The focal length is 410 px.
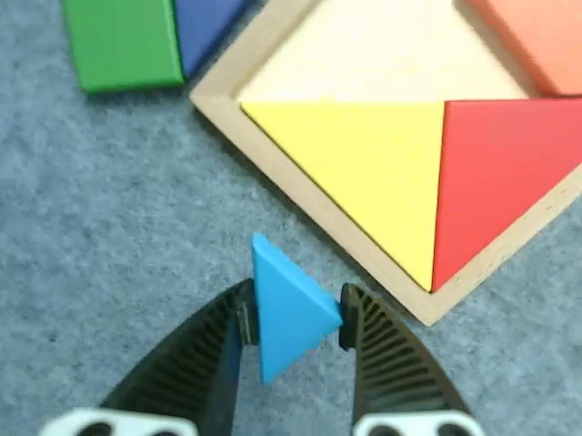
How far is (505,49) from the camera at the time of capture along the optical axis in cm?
13.5

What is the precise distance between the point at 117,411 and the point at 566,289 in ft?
0.526

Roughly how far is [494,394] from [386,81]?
0.133 m

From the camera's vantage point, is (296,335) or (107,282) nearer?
(296,335)

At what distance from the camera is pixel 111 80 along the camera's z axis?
0.136m

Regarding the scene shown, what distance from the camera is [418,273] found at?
0.149 meters

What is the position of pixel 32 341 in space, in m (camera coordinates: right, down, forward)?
(-0.111, 0.051, 0.169)

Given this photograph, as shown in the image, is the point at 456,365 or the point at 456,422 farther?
the point at 456,365

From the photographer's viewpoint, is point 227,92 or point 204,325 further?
point 227,92

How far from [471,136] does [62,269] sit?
0.524 feet

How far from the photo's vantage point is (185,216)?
156mm

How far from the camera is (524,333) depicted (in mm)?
164

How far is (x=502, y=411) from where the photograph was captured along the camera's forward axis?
171 mm

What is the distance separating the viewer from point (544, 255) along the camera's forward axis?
0.513ft

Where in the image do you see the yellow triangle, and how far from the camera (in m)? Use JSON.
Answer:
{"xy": [364, 173], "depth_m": 0.141}

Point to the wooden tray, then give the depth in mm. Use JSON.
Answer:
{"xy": [299, 181], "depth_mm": 143}

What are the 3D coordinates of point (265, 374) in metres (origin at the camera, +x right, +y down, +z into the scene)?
(-0.011, 0.046, 0.121)

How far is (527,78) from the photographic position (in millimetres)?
137

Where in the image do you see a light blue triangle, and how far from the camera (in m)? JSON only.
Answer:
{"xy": [284, 304], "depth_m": 0.114}

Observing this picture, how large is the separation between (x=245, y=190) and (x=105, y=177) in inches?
2.06
